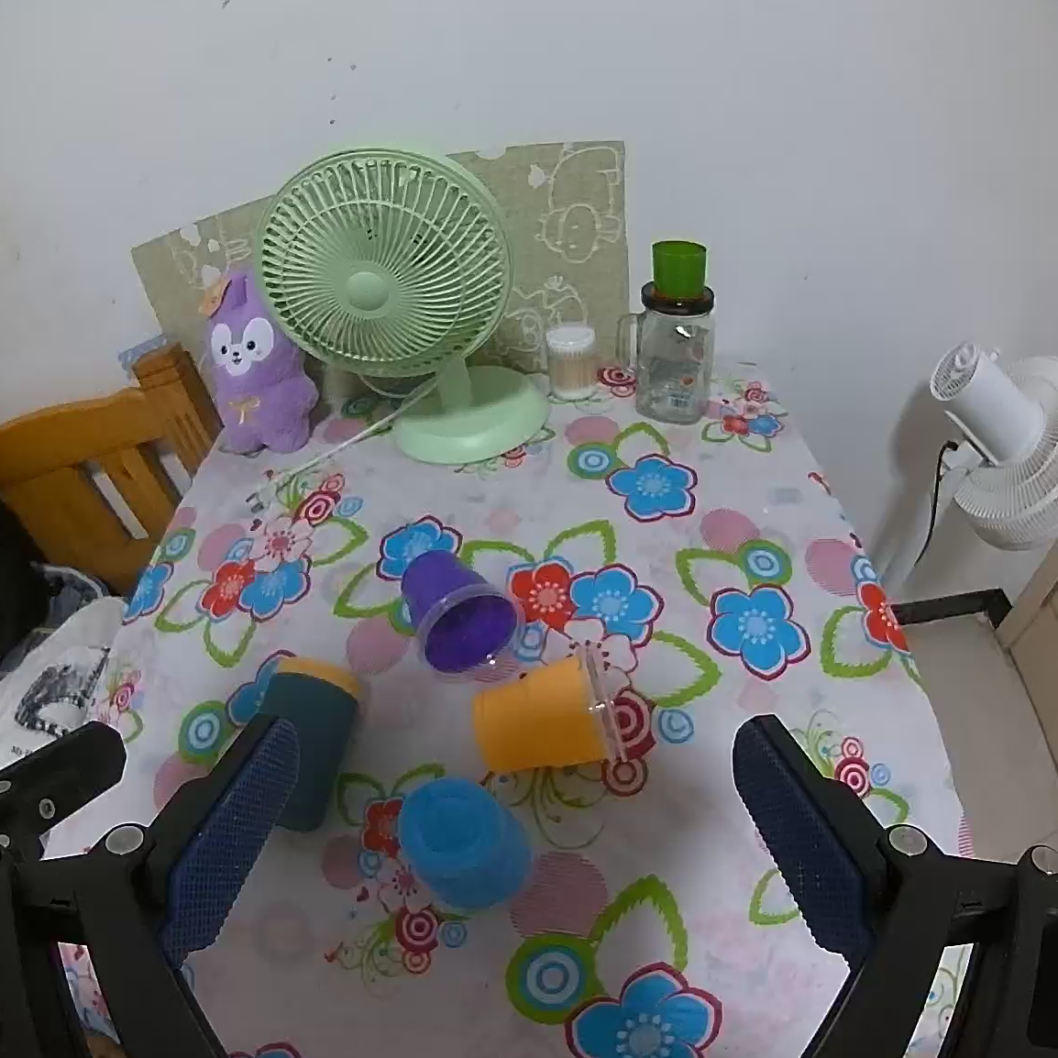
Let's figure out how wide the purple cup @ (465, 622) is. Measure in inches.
Maybe 2.5 in.
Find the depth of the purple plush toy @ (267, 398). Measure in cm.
Approximately 58.4 cm.
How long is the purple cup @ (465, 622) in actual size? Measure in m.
That's around 0.090 m.
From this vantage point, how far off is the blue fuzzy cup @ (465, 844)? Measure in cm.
25.0 cm.
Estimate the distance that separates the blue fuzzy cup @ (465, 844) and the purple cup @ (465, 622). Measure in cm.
About 17.4 cm, straight-line.
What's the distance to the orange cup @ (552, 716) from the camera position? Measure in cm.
I'd estimate 30.9 cm.
